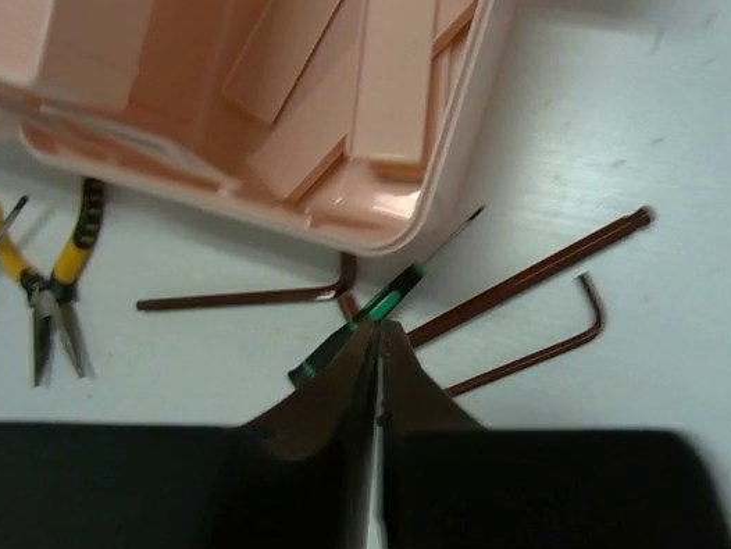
Question: To push the brown hex key @ column 316, row 293 away from the yellow-handled pliers @ column 50, row 296, which side of the brown hex key @ column 316, row 293 does my hand go on, left or right, from the camera's view?
Answer: Left

Question: If a sideways scanning beam hits the yellow-handled pliers @ column 50, row 296 after the brown hex key @ column 316, row 293, is it travelling toward the right or left?
Answer: Left

